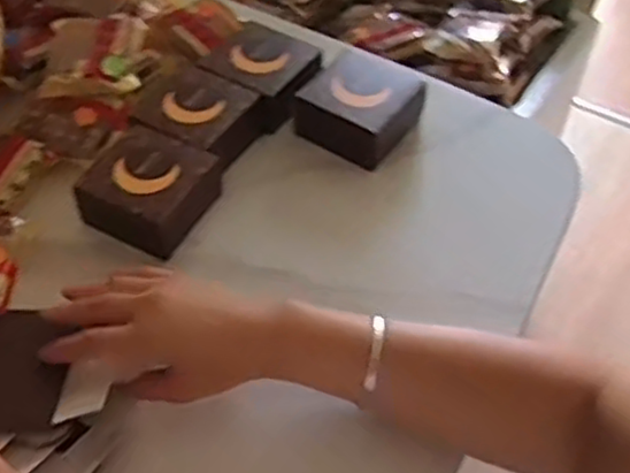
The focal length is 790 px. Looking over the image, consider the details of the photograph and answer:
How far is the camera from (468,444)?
50.4 centimetres

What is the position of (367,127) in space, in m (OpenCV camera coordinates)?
(0.043, -0.092, 0.670)

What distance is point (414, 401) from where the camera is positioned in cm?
50.3

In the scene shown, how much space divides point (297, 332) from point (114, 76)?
0.308 metres

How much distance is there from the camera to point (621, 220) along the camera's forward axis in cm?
155.9

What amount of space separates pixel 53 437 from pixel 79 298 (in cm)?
10.5

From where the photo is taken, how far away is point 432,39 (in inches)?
35.66

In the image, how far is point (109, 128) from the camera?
2.237ft

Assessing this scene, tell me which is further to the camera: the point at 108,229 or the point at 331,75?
the point at 331,75

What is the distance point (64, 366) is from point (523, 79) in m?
0.628

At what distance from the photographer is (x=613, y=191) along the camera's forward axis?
63.11 inches

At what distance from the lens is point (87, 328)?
1.670 ft

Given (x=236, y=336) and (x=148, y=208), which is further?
(x=148, y=208)

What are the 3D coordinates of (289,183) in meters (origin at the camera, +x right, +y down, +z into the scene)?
(-0.023, -0.046, 0.692)

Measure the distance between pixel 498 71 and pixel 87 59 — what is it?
456mm

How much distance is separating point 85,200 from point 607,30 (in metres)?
1.688

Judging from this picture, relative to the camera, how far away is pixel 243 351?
50.6cm

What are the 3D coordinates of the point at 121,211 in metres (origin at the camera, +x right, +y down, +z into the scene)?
(-0.148, -0.019, 0.598)

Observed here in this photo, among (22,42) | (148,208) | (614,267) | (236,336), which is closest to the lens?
(236,336)

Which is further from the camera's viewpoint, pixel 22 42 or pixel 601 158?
pixel 601 158

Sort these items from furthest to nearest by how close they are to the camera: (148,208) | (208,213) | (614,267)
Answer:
(614,267) → (208,213) → (148,208)

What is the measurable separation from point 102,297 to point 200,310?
7.4 cm

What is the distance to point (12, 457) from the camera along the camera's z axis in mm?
480
